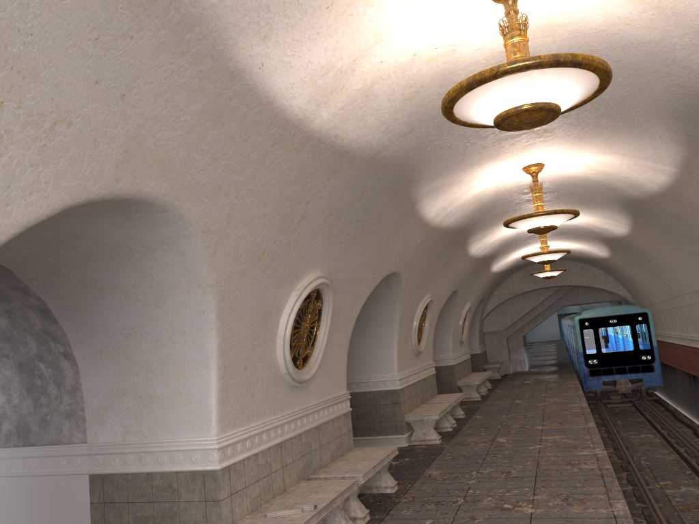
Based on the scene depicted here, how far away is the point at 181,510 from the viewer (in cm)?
493

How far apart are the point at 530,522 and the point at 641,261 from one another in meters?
10.6

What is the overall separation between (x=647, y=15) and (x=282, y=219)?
3122 mm

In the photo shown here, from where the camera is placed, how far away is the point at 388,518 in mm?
6357

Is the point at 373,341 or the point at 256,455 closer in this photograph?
the point at 256,455

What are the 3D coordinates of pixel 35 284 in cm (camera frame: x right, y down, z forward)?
(-254, 19, 490)

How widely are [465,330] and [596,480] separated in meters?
11.2

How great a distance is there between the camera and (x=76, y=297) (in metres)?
4.97

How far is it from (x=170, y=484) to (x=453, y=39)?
13.6 ft

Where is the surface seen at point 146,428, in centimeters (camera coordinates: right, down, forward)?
(-172, 141, 512)

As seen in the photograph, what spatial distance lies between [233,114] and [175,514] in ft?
10.8

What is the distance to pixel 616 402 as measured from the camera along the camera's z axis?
817 inches

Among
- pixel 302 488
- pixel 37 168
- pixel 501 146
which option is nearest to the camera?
pixel 37 168

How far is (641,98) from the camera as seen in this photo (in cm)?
564

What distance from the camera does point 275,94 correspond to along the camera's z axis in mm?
3926

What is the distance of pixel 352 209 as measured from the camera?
6335mm

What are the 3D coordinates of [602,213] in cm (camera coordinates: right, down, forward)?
(482, -93, 1153)

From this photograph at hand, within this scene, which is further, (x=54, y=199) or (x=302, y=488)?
(x=302, y=488)

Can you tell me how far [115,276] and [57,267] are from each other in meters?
0.45

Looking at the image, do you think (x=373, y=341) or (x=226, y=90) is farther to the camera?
(x=373, y=341)

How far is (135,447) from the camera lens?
511 centimetres

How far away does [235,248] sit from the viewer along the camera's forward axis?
4752mm

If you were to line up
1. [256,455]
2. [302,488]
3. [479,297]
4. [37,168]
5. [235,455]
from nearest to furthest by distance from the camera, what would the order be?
[37,168] < [235,455] < [256,455] < [302,488] < [479,297]
